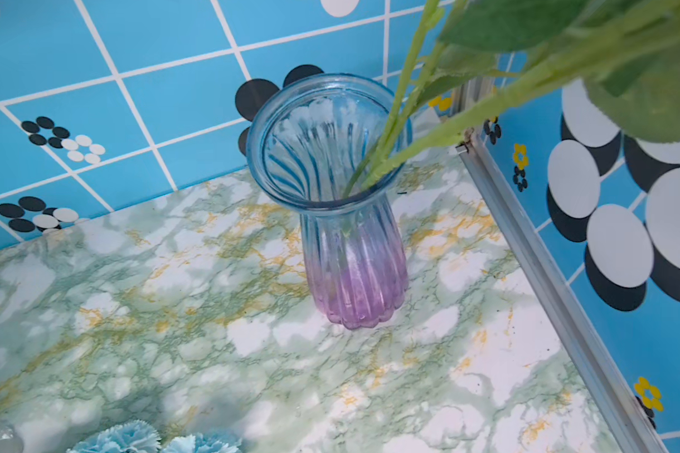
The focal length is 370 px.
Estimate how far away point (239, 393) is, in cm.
38.2
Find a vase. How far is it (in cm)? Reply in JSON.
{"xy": [318, 126], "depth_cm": 25.2}
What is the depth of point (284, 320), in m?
0.412
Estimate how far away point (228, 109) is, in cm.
44.6
